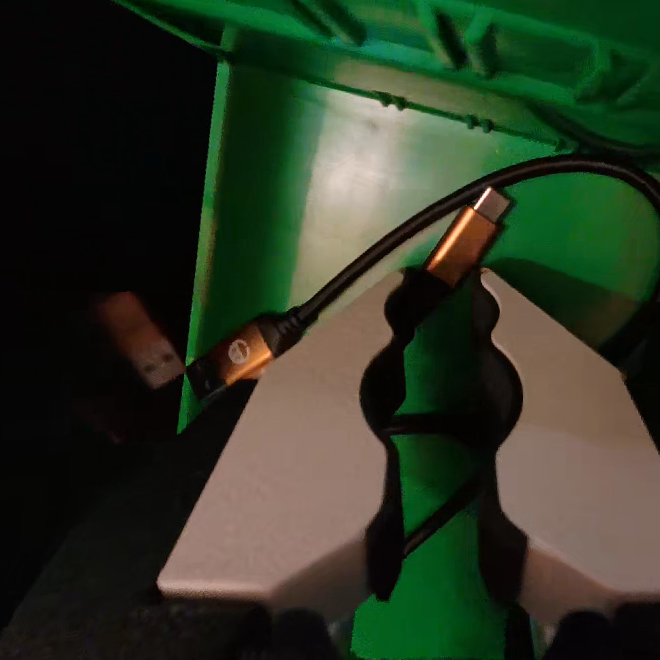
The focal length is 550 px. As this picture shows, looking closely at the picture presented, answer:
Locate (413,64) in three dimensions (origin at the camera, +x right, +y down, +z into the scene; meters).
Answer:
(0.015, -0.046, 0.094)

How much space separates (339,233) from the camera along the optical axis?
0.158 meters

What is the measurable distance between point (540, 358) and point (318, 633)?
0.060 metres

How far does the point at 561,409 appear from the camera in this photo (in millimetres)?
84

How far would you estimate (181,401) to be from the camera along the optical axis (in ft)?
0.610

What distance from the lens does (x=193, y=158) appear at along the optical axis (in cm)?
15.6

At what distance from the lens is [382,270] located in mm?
158

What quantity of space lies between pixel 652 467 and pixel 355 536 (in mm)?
43

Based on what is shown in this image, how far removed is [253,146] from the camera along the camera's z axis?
0.159 m

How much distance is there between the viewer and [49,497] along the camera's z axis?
0.139 metres

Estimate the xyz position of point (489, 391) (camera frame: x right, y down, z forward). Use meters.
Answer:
(0.032, 0.012, 0.104)

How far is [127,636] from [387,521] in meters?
0.031

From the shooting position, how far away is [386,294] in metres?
0.119

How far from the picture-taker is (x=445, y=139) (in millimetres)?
141

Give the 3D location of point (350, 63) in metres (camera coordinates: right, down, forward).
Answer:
(0.005, -0.054, 0.113)
